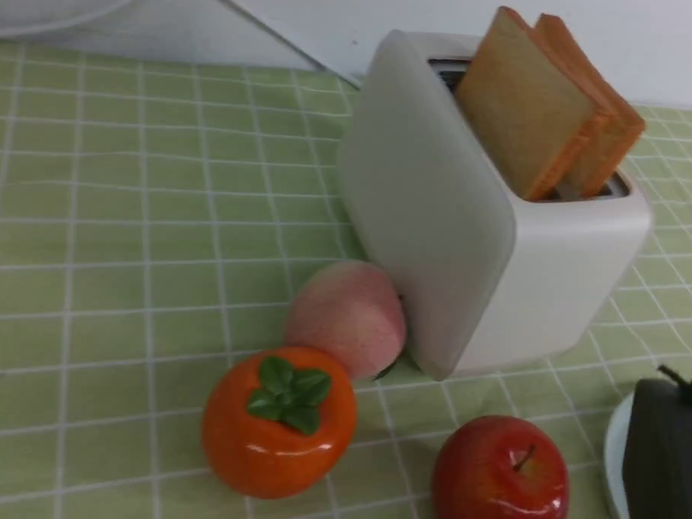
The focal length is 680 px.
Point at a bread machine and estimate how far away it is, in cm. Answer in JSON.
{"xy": [499, 276], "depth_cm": 38.3}
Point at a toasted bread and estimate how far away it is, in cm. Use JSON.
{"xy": [530, 136], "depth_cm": 40.2}
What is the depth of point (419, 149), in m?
0.450
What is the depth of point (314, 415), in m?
0.370
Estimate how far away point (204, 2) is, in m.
0.650
